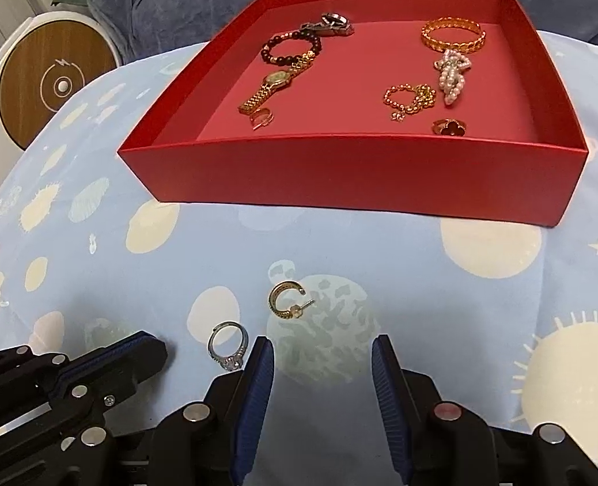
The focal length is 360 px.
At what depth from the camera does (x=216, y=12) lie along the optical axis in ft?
2.579

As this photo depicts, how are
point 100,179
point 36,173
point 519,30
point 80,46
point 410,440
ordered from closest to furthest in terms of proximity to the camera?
point 410,440, point 519,30, point 100,179, point 36,173, point 80,46

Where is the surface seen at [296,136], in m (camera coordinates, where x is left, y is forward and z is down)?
(0.001, 0.143, -0.044)

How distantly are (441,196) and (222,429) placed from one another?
0.127 m

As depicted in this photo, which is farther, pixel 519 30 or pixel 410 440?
pixel 519 30

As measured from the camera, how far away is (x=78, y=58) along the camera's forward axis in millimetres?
853

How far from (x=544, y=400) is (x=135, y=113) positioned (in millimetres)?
401

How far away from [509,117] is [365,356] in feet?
0.544

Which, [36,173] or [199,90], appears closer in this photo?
[199,90]

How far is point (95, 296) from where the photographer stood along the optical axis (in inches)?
7.91

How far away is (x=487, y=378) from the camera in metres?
0.115

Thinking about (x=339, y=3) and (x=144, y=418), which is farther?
(x=339, y=3)

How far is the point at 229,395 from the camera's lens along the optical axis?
0.086 meters

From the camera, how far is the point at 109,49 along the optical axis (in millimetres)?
939

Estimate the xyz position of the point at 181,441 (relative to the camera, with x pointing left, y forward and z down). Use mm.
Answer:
(27, 66, 43)

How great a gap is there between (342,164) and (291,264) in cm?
5.3

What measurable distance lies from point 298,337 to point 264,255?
0.157 ft

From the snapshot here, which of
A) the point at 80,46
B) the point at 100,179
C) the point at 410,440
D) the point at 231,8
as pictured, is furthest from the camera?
the point at 80,46

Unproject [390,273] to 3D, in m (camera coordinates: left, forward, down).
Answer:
(-0.040, 0.152, 0.013)

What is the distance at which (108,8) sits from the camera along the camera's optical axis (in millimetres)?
870

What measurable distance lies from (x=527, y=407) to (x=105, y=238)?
26.7 centimetres

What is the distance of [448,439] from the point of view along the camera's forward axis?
0.211 ft

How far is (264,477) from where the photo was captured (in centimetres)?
11.9
